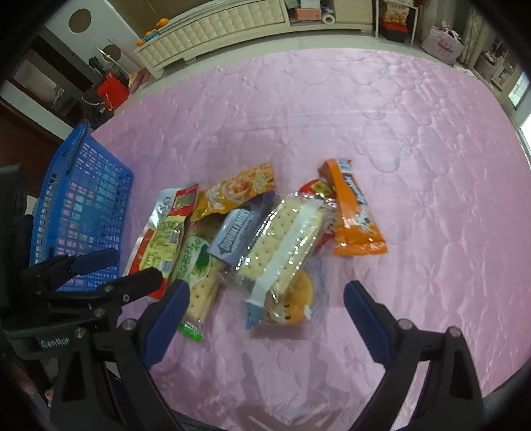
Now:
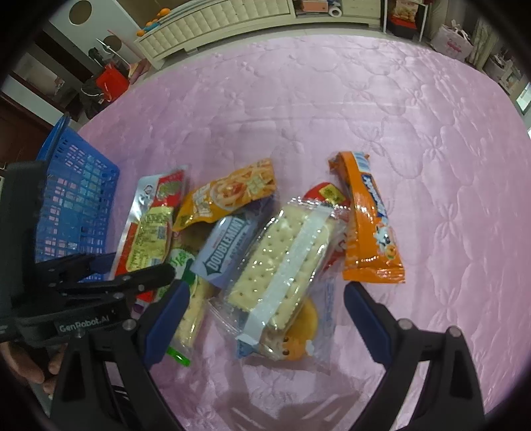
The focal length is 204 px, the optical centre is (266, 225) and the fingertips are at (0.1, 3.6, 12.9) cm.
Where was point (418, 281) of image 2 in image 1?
[399, 258]
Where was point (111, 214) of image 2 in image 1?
[127, 212]
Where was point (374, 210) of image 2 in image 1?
[355, 199]
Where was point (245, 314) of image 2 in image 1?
[252, 282]
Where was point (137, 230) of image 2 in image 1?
[153, 235]
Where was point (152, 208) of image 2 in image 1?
[169, 216]
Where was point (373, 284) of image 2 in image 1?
[359, 259]
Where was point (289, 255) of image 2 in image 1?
[288, 235]
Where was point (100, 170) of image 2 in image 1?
[117, 173]
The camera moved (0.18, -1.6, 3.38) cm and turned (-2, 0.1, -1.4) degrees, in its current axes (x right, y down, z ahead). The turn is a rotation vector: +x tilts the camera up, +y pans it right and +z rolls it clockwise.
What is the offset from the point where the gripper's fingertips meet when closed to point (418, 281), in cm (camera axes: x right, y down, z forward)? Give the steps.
Match in image 1: (399, 258)
Lens distortion: too large to triangulate
Depth by eye ≈ 11.7 cm
Right of the camera ≈ 11.4 cm
Down from the camera ≈ 4.3 cm
From the fingertips = (right, down, depth) - fingertips = (11.4, 4.3, 11.7) - (0.1, 3.6, 12.9) = (11.3, 0.7, -1.2) cm
Between the fingers? no
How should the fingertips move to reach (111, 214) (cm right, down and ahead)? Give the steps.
Match in image 1: (127, 212)
Lens distortion: too large to triangulate
Depth by eye ≈ 21.3 cm
Right of the camera ≈ -20.5 cm
Down from the camera ≈ -1.4 cm
From the fingertips = (right, down, depth) - fingertips = (-20.5, -1.4, 21.3) - (0.1, 3.6, 12.9) = (-20.6, -5.0, 8.4) cm
Between the fingers? no
